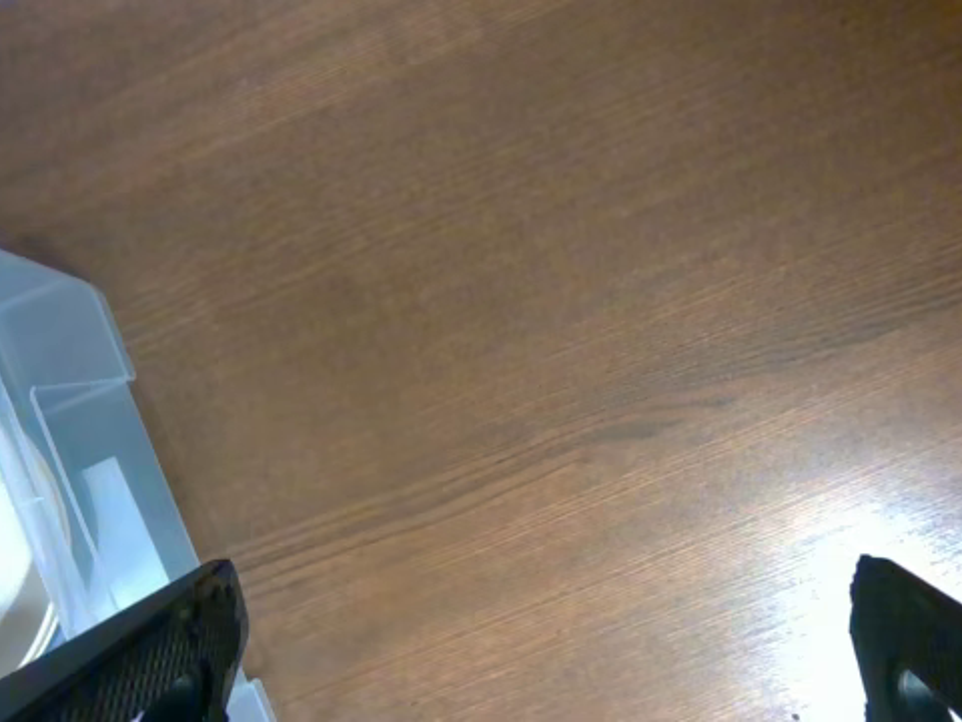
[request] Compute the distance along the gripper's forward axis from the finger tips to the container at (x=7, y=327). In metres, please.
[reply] 0.211 metres
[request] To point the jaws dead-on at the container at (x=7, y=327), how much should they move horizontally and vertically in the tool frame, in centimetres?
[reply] 25.2 centimetres to the left, 4.3 centimetres down
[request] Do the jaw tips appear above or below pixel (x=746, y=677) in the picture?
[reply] above
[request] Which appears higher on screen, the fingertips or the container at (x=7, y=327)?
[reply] the container at (x=7, y=327)
